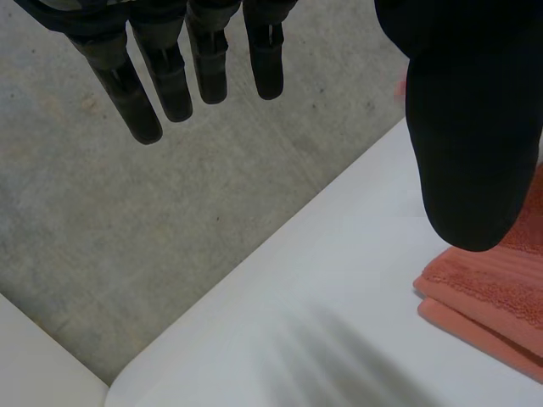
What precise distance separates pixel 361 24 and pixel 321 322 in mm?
666

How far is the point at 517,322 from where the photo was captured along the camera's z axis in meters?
0.215

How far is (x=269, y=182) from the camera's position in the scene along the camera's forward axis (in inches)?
27.30

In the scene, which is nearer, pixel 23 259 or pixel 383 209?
pixel 383 209

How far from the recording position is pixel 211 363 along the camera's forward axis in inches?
16.72

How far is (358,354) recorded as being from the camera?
28.3cm

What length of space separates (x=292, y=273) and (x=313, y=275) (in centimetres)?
5.2

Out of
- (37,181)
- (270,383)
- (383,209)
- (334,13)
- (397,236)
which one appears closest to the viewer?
(270,383)

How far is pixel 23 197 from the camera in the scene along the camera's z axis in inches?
22.20

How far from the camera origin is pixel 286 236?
2.083ft

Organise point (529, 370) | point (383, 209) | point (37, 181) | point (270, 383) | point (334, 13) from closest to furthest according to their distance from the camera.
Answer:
point (529, 370)
point (270, 383)
point (383, 209)
point (37, 181)
point (334, 13)

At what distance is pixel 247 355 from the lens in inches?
15.15

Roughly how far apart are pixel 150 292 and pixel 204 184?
0.233m

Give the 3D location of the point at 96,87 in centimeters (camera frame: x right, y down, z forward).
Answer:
(-31.2, -21.0, 58.5)

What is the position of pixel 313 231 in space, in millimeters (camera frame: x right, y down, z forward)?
(70, 42, 566)

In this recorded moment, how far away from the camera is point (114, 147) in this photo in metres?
0.601

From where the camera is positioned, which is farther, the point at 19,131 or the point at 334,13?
the point at 334,13

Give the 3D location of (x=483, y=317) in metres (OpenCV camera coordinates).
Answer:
(0.150, 0.079, 0.235)

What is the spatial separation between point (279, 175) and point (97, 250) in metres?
0.376

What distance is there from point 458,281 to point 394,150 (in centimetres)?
40.7

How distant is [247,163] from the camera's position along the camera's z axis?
0.677 m

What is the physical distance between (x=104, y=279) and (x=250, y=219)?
0.972 feet

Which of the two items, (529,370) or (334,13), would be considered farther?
(334,13)
